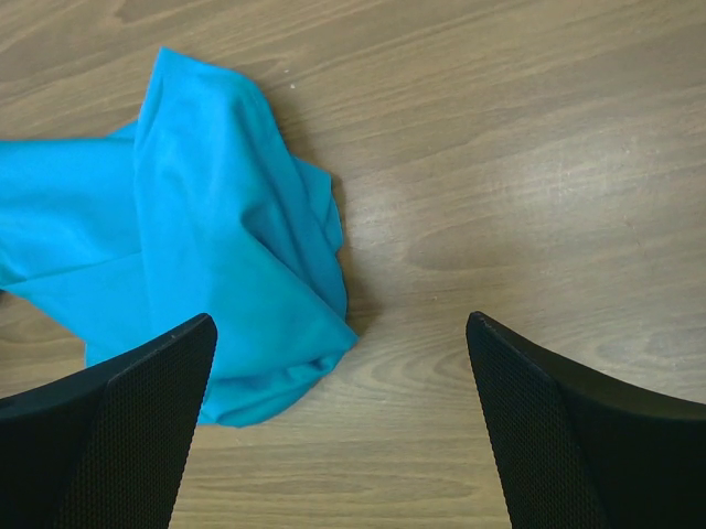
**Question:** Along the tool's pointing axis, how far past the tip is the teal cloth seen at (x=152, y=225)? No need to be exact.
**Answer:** 12 cm

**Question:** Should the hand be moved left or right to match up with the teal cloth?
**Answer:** Left

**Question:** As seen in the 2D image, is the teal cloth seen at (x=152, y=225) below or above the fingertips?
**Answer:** Above

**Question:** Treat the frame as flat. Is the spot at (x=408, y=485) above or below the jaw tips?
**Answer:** Below

